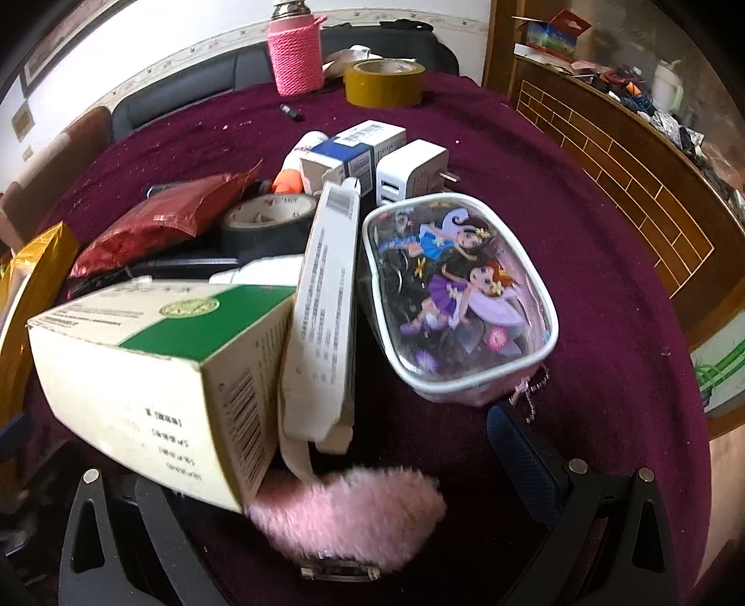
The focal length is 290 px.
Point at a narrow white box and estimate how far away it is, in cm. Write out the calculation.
Location: (325, 303)
Edge pixels: (289, 328), (354, 330)
Span in pixels = sqrt((354 - 289)^2 + (330 - 328)^2) = 65 px
True span ≈ 2.1 cm
Depth = focal length * true span / span in pixels = 290 * 2.1 / 65 = 9.4 cm
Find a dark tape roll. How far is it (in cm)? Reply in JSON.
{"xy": [265, 223], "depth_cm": 13.0}
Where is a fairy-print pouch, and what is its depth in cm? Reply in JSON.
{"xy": [457, 298], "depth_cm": 10.7}
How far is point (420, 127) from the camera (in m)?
0.250
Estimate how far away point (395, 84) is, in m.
0.253
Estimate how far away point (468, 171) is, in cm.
20.4
